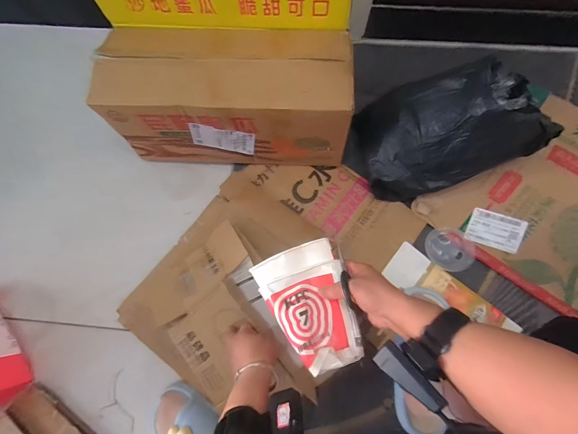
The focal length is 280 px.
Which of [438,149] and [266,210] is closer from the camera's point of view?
[438,149]

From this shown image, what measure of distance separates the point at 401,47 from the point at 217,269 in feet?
2.54

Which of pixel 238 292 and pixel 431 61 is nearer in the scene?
pixel 238 292

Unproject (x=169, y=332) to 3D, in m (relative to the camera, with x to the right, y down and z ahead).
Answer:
(-0.223, 0.216, 0.514)

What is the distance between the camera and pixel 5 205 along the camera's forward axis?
854mm

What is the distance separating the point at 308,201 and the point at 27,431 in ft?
2.19

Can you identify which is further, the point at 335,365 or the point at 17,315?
the point at 17,315

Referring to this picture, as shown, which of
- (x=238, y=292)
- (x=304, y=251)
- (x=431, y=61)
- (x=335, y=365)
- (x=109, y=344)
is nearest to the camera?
(x=335, y=365)

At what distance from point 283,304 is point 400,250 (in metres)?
0.34

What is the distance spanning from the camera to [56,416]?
51.0cm

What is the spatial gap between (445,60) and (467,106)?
15.31 inches

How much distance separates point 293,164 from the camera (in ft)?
2.12

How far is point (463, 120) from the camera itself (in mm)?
481

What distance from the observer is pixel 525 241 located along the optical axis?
559 millimetres

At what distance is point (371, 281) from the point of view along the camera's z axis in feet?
1.14

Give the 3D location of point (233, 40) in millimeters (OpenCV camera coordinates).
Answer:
(-111, -356, 557)

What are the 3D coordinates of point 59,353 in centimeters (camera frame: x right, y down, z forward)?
(-46.1, 27.4, 55.3)

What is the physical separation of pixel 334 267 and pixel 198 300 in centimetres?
28.1

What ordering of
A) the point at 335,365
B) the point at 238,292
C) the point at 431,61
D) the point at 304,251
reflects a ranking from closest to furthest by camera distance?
the point at 335,365, the point at 304,251, the point at 238,292, the point at 431,61

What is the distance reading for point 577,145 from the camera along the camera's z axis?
0.56m

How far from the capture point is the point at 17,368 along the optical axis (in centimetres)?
53.8

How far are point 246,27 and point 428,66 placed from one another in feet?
1.76

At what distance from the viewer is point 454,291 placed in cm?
56.9
